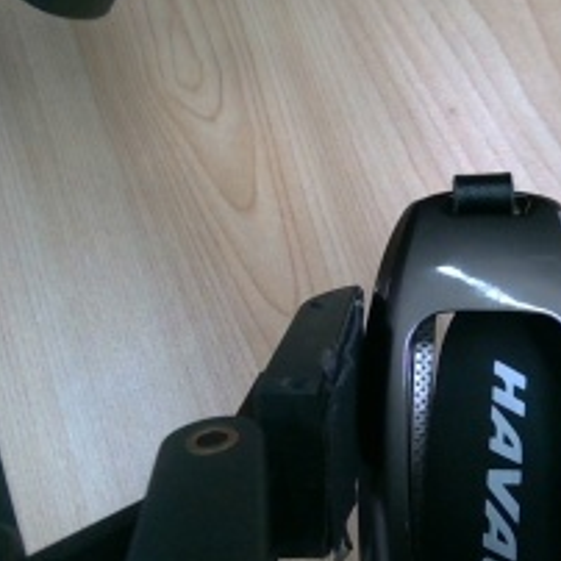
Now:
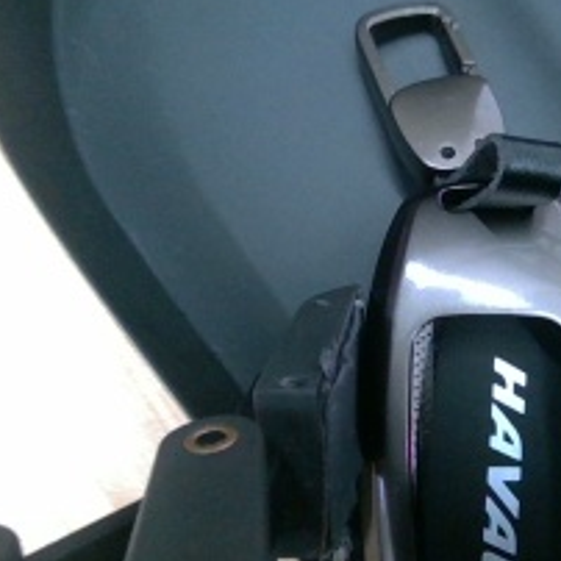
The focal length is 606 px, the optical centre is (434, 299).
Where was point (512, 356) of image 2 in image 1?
moved
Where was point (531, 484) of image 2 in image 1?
moved
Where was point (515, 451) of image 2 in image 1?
moved
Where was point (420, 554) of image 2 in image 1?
moved
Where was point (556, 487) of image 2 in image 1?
moved
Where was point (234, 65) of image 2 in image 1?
out of view
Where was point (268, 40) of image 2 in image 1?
out of view
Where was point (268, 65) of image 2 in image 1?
out of view
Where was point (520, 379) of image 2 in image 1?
moved
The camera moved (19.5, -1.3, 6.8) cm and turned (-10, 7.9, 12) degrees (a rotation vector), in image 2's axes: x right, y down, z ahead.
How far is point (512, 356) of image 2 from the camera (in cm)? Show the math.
Match in image 1: it moved, so can't triangulate
Depth by eye ≈ 8.3 cm
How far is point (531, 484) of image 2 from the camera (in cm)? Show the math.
Match in image 1: it moved, so can't triangulate
Depth by eye ≈ 8.1 cm
